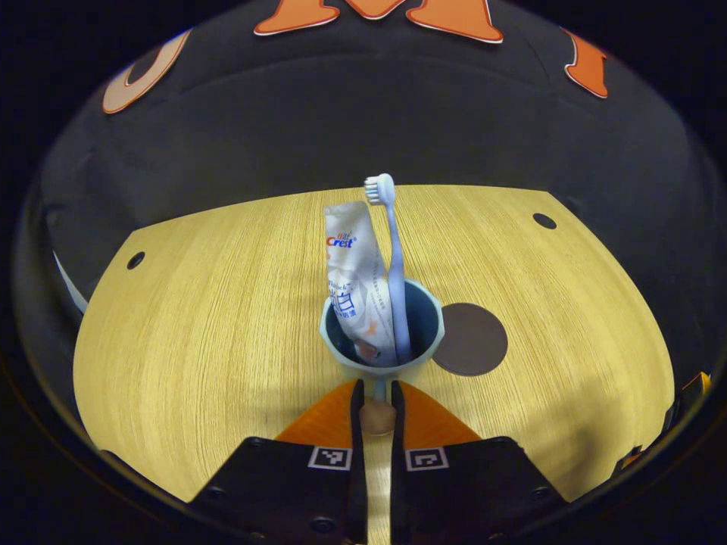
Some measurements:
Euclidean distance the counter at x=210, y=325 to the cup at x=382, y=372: 24.4 centimeters
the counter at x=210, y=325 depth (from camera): 25.9 centimeters
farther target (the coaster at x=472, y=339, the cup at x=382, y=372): the coaster
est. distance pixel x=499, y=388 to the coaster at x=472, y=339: 7.0 centimeters
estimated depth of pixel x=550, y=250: 33.2 centimeters
